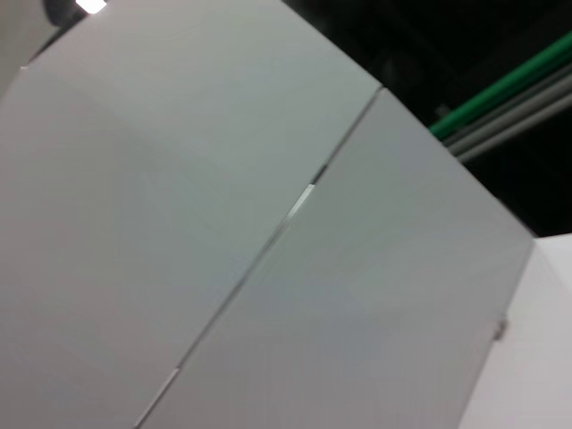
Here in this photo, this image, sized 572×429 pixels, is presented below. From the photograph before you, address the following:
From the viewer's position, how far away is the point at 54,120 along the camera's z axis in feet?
2.19

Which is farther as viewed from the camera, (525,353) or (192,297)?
(525,353)

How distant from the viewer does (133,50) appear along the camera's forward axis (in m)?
0.73

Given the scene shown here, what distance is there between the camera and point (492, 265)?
0.88m

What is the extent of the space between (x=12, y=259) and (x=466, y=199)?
2.157ft

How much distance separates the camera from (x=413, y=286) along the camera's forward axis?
818 mm

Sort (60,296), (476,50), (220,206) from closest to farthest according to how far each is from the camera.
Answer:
(60,296), (220,206), (476,50)

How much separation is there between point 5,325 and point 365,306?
45.8 cm

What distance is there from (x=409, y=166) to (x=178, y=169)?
36.1cm

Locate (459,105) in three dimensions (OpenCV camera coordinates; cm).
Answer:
(71.2, -46.7, 230.9)

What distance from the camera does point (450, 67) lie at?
93.37 inches

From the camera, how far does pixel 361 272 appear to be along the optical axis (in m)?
0.79

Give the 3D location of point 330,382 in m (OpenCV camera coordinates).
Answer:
(0.052, 0.228, 0.740)

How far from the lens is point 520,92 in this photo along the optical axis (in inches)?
73.12

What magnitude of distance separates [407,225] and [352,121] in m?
0.18

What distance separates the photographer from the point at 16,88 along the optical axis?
0.67 metres

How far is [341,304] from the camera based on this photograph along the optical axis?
766 millimetres

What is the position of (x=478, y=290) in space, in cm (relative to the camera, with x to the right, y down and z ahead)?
(29.7, 11.8, 86.6)

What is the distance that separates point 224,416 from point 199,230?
0.23 m

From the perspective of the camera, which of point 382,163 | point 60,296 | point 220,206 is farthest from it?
point 382,163

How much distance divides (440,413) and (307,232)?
0.34 metres

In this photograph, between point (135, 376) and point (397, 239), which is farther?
point (397, 239)
